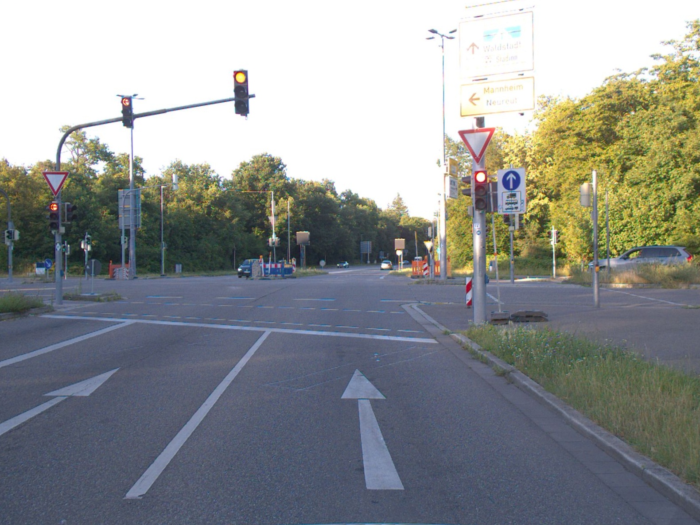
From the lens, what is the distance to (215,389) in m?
8.14

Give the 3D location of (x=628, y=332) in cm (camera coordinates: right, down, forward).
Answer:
(507, 122, 1305)

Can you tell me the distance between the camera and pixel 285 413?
7.00 metres

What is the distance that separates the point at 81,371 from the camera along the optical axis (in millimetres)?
9349

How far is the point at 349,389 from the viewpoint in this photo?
321 inches

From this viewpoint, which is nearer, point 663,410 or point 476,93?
point 663,410

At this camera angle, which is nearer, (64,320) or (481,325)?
(481,325)

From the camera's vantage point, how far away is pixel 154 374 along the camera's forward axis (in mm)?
9126

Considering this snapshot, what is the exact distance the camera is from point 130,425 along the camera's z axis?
647 centimetres

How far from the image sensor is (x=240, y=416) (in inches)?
267

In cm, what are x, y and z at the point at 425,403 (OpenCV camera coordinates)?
(78, 140, 742)

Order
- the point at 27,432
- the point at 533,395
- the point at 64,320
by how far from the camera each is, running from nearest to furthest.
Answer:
the point at 27,432, the point at 533,395, the point at 64,320

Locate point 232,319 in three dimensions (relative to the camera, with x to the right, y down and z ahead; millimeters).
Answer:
(-2722, 1262, 16574)

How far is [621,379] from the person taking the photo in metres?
7.42

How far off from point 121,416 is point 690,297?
19.4m

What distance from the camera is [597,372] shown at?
7564 mm

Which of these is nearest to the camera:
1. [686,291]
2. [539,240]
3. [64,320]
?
[64,320]

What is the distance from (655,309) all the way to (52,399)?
48.7 ft

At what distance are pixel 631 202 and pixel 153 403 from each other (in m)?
48.5

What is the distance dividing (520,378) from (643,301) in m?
13.5

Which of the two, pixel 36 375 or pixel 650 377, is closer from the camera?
pixel 650 377

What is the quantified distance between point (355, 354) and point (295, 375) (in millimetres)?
2044

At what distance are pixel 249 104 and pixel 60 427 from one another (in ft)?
46.9
